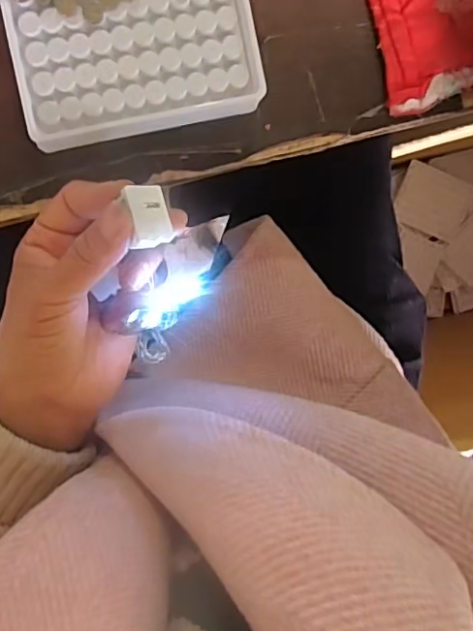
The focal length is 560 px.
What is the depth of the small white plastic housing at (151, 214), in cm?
25.0
